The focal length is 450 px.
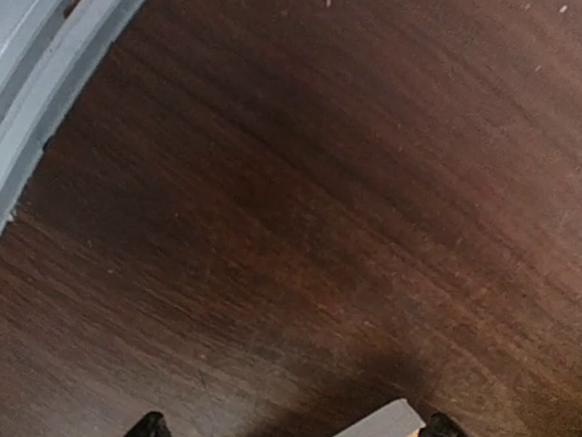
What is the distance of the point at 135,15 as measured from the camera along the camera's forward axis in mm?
125

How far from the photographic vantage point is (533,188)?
0.466 feet

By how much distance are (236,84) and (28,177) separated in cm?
7.2

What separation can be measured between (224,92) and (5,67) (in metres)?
0.08

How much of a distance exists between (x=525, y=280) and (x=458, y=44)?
0.09 meters

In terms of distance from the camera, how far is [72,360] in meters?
0.13

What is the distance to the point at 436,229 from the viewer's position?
0.454 ft

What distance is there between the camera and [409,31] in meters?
0.13

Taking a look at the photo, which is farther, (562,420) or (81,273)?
(562,420)

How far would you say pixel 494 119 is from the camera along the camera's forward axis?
13.9 centimetres

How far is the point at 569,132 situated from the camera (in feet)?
0.47

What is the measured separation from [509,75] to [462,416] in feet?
0.40

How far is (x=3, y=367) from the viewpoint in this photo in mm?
126

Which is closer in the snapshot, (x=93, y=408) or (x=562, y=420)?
(x=93, y=408)

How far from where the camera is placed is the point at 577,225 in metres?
0.14

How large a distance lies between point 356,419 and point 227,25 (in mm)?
134

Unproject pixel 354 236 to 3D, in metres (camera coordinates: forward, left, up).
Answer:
(0.136, -0.019, -0.005)

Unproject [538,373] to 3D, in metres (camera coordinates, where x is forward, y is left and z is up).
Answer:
(0.147, -0.095, -0.060)

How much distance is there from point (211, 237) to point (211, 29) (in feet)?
0.21

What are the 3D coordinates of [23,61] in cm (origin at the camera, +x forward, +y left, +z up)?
(12.3, 8.8, 5.1)
